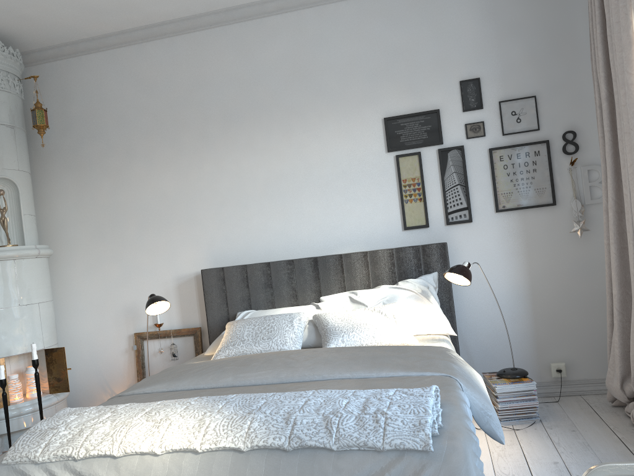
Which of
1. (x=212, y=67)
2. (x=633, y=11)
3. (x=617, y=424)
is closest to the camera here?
(x=633, y=11)

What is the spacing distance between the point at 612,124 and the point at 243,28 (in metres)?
2.46

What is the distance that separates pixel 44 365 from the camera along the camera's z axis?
3804 millimetres

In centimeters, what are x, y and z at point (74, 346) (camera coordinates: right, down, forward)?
(-187, 76, 422)

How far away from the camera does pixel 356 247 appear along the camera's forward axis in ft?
12.3

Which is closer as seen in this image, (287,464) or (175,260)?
(287,464)

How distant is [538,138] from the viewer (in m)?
3.49

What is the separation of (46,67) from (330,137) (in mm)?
2301

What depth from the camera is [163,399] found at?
7.56ft

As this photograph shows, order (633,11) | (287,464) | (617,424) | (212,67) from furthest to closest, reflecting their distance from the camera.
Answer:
(212,67) → (617,424) → (633,11) → (287,464)

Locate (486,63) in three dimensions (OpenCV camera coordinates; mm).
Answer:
(1093, -1190, 3544)

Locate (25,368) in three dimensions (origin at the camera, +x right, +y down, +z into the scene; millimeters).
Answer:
(-2058, 848, 3871)

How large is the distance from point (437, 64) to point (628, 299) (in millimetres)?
1844

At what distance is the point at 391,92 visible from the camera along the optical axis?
3.67m

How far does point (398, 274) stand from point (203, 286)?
1.35 metres

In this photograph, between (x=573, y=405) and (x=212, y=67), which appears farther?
(x=212, y=67)

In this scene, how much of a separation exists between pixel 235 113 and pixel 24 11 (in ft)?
4.79

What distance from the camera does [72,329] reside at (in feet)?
13.9

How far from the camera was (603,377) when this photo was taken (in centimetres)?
345

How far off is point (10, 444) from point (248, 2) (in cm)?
322

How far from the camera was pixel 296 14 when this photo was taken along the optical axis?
379 centimetres

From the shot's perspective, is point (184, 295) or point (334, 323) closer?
point (334, 323)

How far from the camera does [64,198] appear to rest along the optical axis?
4.21 m
